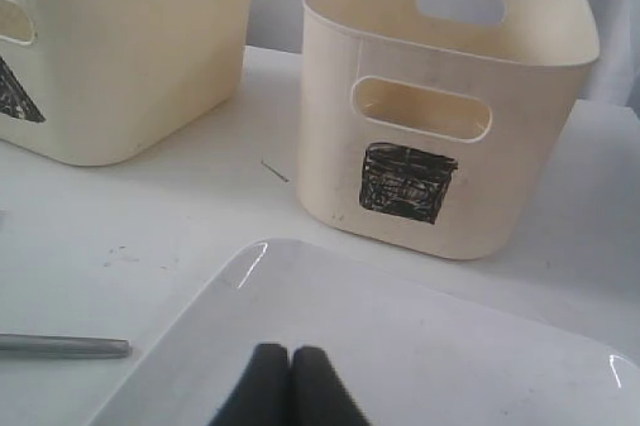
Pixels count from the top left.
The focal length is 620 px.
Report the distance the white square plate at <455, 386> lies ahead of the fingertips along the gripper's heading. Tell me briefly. 7.1 inches from the fingertips.
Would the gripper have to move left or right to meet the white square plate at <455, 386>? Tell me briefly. The white square plate at <455, 386>? right.
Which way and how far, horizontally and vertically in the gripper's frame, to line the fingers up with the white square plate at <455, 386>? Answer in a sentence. It's 3.6 inches to the right and 5.0 inches down in the gripper's frame.
